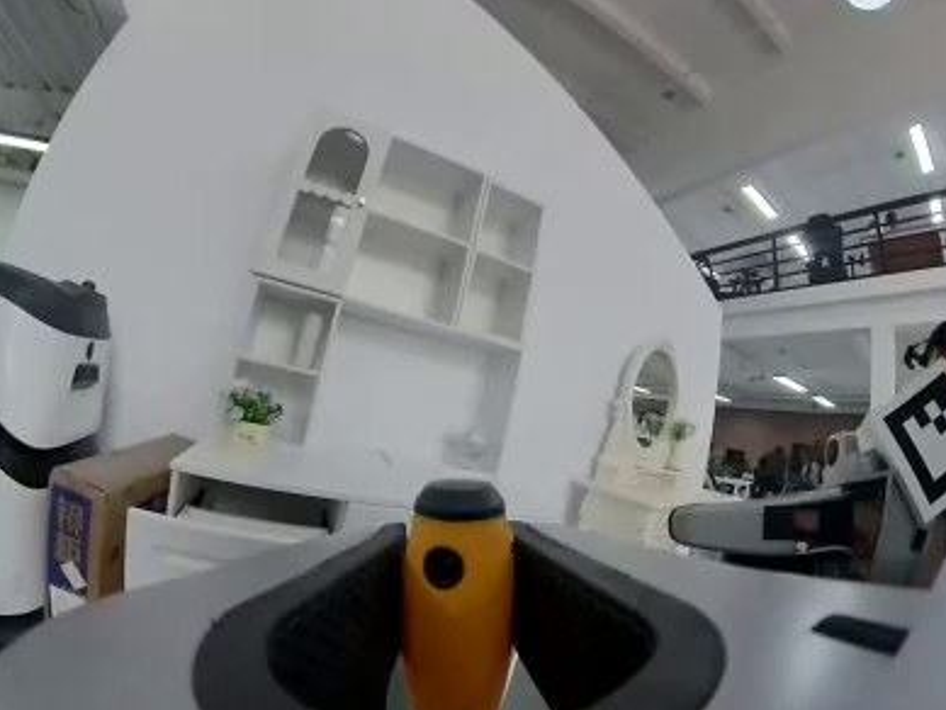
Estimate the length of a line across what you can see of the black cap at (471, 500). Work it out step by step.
Physical size ~ 2.3 cm
Edge pixels: (417, 500), (502, 500)
Size in the image = 502 - 417 = 85 px
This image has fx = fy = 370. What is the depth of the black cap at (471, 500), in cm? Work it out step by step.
Depth = focal length * physical size / size in the image = 370 * 2.3 / 85 = 10.0 cm
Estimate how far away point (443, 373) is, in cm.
149.8
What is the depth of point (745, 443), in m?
6.228
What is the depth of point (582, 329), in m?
1.799
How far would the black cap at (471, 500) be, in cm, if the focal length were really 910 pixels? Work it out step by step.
Depth = focal length * physical size / size in the image = 910 * 2.3 / 85 = 24.6 cm
